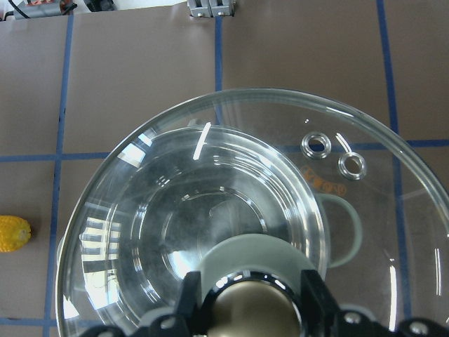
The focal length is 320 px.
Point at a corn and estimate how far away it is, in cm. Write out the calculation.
Location: (15, 228)
Edge pixels: (15, 216), (15, 250)
Apparent size = 250 - 216 = 34 px
Real size ~ 4.6 cm
Distance from the camera = focal length * real size / apparent size = 320 * 4.6 / 34 = 43.3 cm
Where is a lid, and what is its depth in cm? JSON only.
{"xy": [234, 161], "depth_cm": 26.3}
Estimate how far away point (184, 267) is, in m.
0.27
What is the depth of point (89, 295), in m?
0.22
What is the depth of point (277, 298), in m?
0.13
